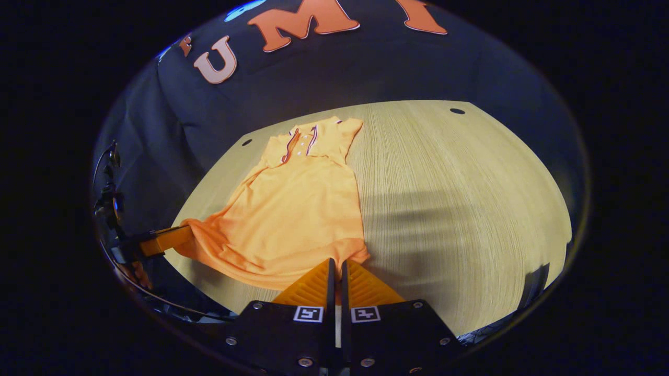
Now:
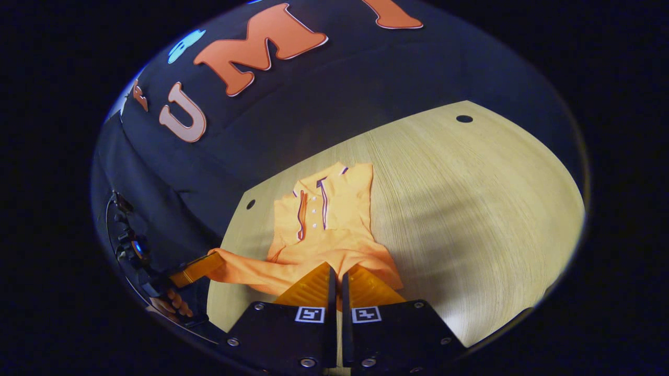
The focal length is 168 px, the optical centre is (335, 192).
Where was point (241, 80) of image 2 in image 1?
[279, 42]
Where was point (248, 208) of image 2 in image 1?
[243, 145]
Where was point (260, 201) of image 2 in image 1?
[255, 140]
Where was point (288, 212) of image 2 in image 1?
[280, 144]
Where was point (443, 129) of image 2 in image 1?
[434, 113]
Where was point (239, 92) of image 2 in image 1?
[273, 50]
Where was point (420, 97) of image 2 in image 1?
[425, 87]
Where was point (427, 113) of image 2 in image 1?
[426, 101]
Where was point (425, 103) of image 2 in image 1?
[427, 93]
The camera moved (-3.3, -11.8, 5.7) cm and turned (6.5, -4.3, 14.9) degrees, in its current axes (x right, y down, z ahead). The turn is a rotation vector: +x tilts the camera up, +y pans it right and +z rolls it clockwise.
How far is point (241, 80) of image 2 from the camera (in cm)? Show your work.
In image 1: (279, 42)
Lens distortion: too large to triangulate
Estimated depth ≈ 33.5 cm
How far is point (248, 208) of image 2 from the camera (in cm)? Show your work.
In image 1: (243, 145)
Lens distortion: too large to triangulate
Estimated depth ≈ 58.4 cm
